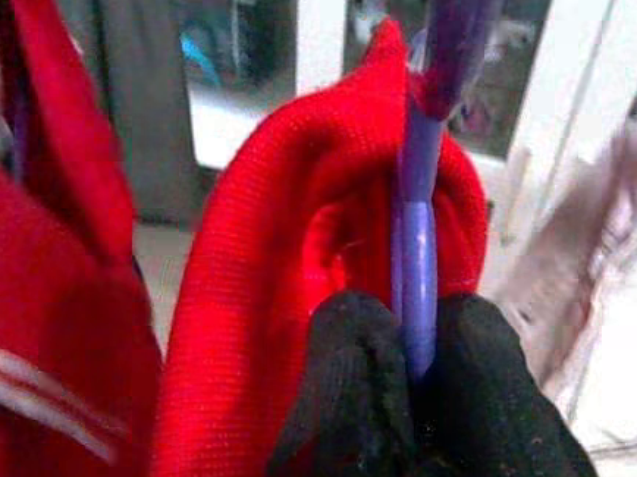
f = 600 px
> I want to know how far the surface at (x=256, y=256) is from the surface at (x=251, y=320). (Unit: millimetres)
Approximately 12 mm.
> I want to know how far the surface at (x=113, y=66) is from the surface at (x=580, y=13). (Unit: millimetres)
Approximately 784 mm.
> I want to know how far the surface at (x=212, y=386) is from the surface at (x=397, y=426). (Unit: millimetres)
Approximately 45 mm.
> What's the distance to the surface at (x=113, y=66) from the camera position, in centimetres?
About 107.9 cm from the camera.
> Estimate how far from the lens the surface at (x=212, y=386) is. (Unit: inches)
Its depth is about 4.0 in.
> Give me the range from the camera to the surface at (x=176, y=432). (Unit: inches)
The depth is 3.9 in.
